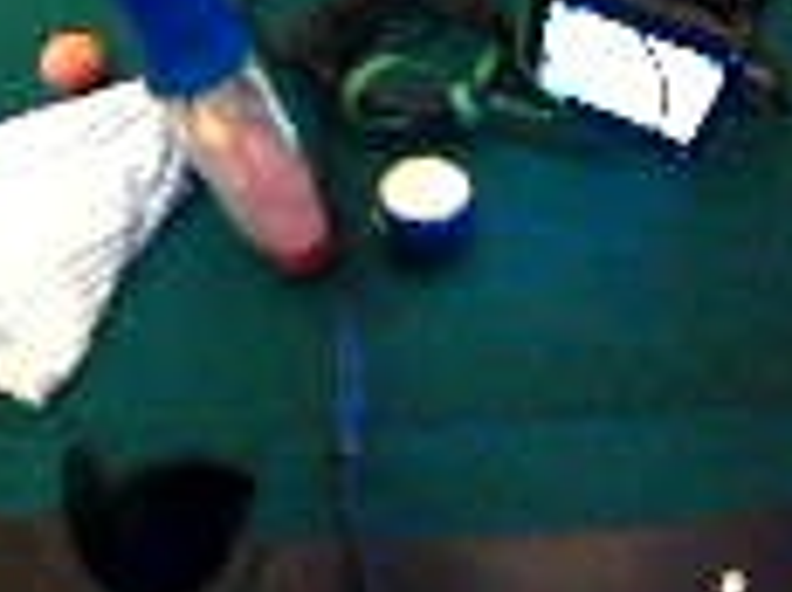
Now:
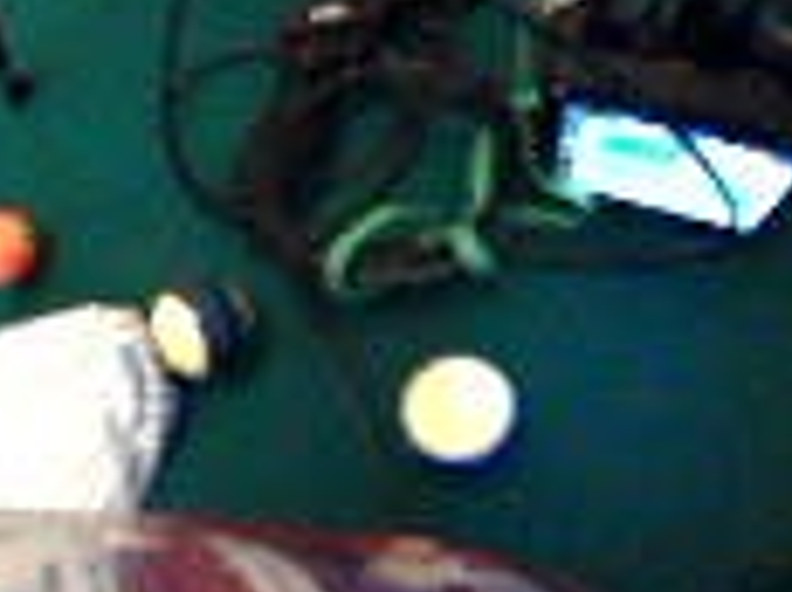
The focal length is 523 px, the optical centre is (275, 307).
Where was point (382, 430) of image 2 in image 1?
[360, 224]
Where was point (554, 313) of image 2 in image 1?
[518, 170]
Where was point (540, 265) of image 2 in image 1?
[519, 139]
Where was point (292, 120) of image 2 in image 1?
[344, 11]
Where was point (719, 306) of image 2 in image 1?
[656, 196]
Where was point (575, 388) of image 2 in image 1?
[525, 223]
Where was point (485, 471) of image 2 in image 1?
[436, 252]
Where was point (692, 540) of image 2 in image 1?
[611, 362]
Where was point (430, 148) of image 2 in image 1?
[448, 43]
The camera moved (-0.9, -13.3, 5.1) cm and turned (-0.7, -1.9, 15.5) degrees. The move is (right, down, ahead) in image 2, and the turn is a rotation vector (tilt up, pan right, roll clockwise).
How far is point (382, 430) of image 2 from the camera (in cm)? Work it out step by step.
Match in image 1: (360, 224)
Lens distortion: small
Corrected for the turn = (360, 224) rotated by (0.7, 1.9, -15.5) degrees = (352, 195)
Disparity in y = 195 − 430 = -235 px
Pixels from centre = 195 − 307 = -112 px
Depth = (focal length × move down − pixels from centre × move ahead) / disparity = (523 × (-13.3) − (-112) × 5.1) / (-235) = (-6955.9 − (-571.2)) / (-235) = -6384.7 / (-235) = 27.2 cm
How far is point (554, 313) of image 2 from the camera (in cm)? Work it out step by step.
Match in image 1: (518, 170)
Lens distortion: too large to triangulate
Depth ≈ 25.0 cm
